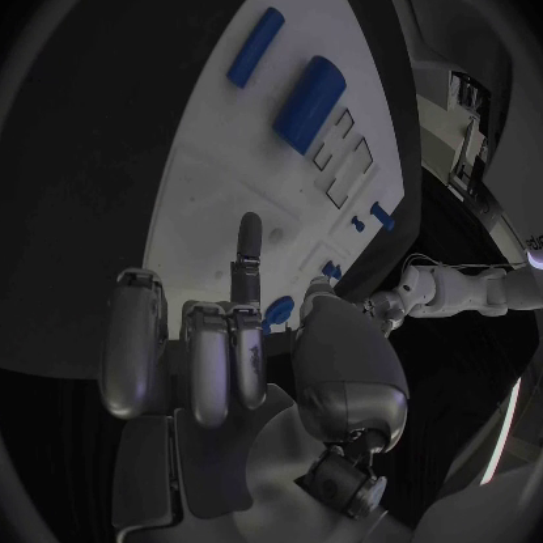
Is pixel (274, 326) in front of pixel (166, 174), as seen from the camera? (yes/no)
No.
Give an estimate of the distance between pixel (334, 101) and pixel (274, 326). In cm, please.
33.8
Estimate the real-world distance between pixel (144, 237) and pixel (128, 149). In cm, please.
6.4
